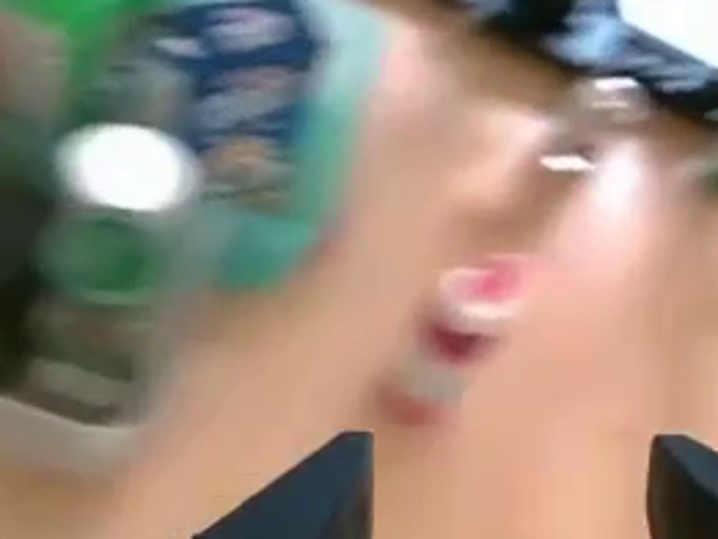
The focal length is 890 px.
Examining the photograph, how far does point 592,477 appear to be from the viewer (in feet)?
1.538

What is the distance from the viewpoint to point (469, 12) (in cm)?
68.6

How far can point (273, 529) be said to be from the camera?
0.077 metres

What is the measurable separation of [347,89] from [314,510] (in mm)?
448

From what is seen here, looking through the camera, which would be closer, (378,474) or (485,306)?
(485,306)

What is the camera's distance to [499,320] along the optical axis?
1.291ft

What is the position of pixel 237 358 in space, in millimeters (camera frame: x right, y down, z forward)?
(-60, 45, 451)

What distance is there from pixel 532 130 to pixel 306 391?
0.284 meters

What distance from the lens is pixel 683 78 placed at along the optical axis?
68.3cm

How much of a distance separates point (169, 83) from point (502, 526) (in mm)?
262

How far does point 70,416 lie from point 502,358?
0.236 meters

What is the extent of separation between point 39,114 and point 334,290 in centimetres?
17.3

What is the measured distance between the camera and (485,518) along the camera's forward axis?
436 mm

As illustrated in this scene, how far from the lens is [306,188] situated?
1.586 feet

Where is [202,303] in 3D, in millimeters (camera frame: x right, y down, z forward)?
(-79, 18, 464)

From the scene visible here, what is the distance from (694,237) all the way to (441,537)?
31.3 centimetres

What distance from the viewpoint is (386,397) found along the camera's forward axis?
1.512 feet

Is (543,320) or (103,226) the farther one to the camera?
(543,320)

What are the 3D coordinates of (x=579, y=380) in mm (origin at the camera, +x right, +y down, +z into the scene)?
(128, 65, 506)

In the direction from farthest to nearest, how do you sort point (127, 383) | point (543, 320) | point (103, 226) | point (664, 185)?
point (664, 185) → point (543, 320) → point (127, 383) → point (103, 226)

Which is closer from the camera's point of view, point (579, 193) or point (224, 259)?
point (224, 259)

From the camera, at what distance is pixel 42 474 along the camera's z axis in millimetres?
389

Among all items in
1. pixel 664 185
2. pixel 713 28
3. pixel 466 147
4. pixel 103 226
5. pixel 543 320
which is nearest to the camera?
pixel 103 226
